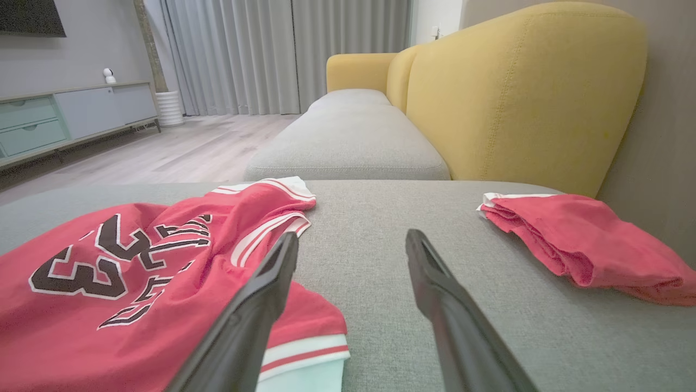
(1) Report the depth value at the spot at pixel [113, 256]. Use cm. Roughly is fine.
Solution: 23 cm.
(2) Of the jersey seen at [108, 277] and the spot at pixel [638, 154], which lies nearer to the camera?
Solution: The jersey seen at [108, 277].
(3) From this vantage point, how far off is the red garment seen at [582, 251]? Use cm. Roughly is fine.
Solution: 22 cm.
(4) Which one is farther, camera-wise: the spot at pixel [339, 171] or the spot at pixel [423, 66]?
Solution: The spot at pixel [423, 66].
